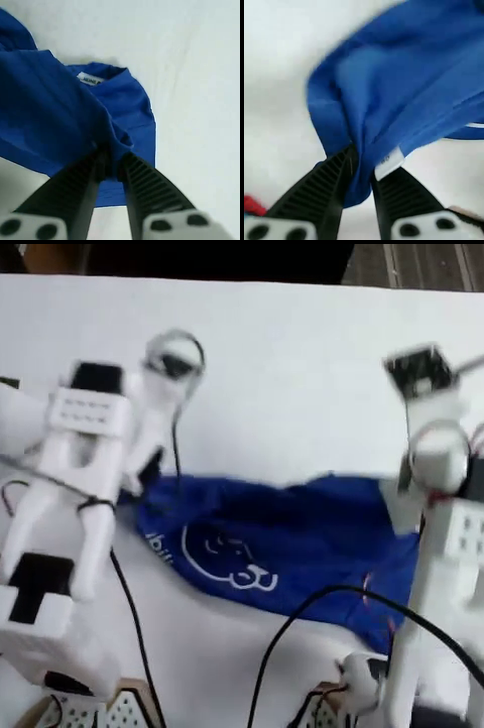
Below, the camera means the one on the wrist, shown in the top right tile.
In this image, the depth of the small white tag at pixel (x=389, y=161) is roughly 108 millimetres.
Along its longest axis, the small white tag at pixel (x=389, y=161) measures 18 millimetres.
